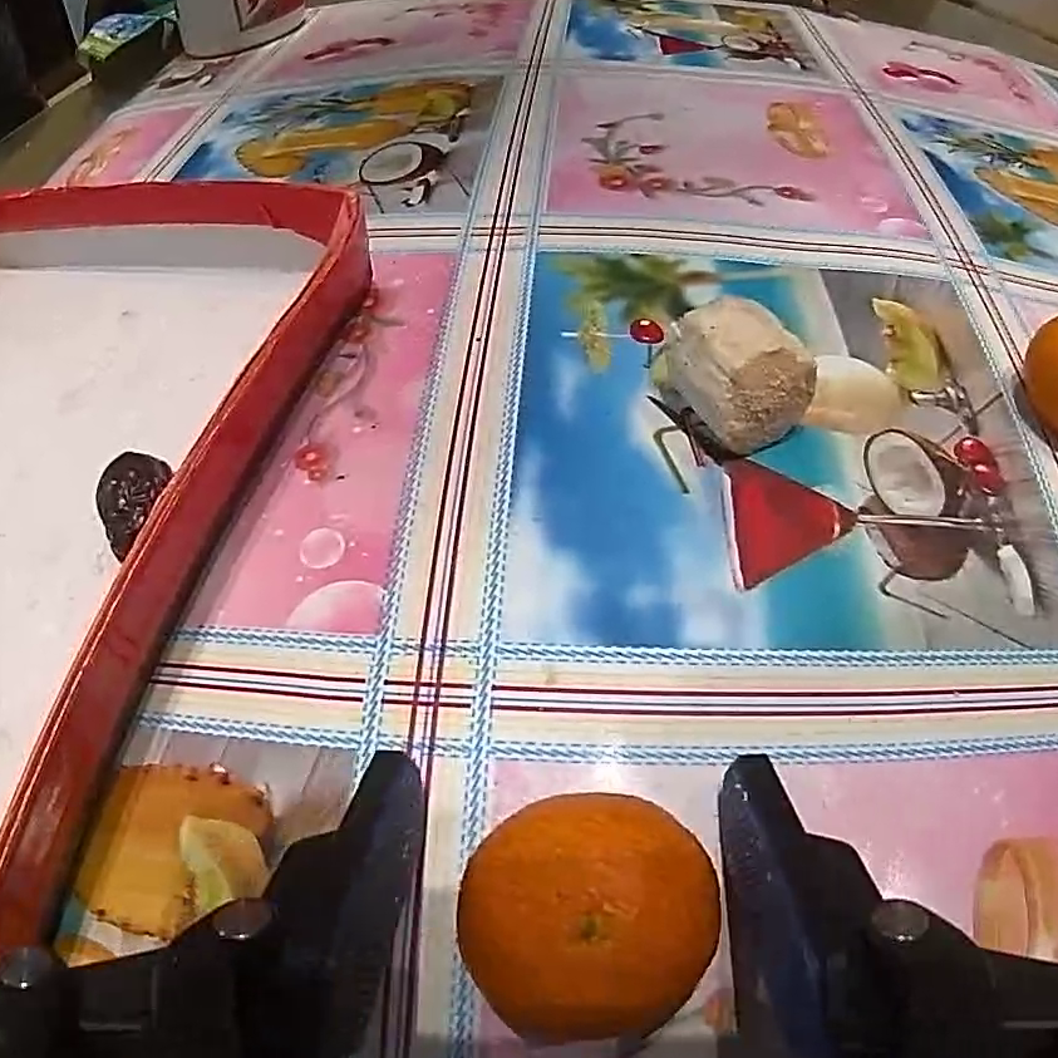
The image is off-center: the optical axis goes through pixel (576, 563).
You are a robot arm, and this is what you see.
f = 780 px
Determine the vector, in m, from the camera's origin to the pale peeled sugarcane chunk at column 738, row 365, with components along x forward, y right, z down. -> (0.150, 0.034, -0.041)
